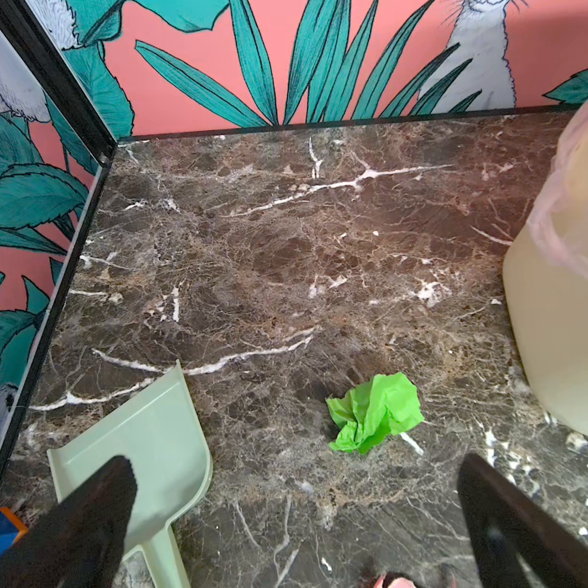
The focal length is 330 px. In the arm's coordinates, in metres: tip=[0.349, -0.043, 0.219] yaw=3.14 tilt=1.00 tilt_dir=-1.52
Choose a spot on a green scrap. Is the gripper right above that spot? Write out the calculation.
Green scrap: pixel (378, 409)
Spot straight below the gripper: (310, 488)
Error right in the image ≈ 0.059 m
Error up in the image ≈ 0.053 m
Image right, in the arm's axes = (cos(yaw), sin(yaw)) = (cos(3.14), sin(3.14)) = (-1.000, 0.002)
Image up, in the arm's axes = (-sin(yaw), cos(yaw)) = (-0.002, -1.000)
Move = error right · image right + error up · image up = 0.059 · (-1.000, 0.002) + 0.053 · (-0.002, -1.000) = (-0.059, -0.053) m
New position = tip + move = (0.349, -0.043) + (-0.059, -0.053) = (0.290, -0.096) m
Length of the move = √((-0.059)² + (-0.053)²) = 0.079 m
Lined up (within 0.02 m)? 0.079 ≥ 0.02, so no
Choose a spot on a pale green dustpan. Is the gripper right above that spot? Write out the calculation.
Pale green dustpan: pixel (150, 431)
Spot straight below the gripper: (310, 488)
Error right in the image ≈ -0.145 m
Error up in the image ≈ 0.044 m
Image right, in the arm's axes = (cos(yaw), sin(yaw)) = (cos(3.14), sin(3.14)) = (-1.000, 0.002)
Image up, in the arm's axes = (-sin(yaw), cos(yaw)) = (-0.002, -1.000)
Move = error right · image right + error up · image up = -0.145 · (-1.000, 0.002) + 0.044 · (-0.002, -1.000) = (0.145, -0.044) m
New position = tip + move = (0.349, -0.043) + (0.145, -0.044) = (0.494, -0.087) m
Length of the move = √(0.145² + (-0.044)²) = 0.152 m
Lined up (within 0.02 m)? 0.152 ≥ 0.02, so no
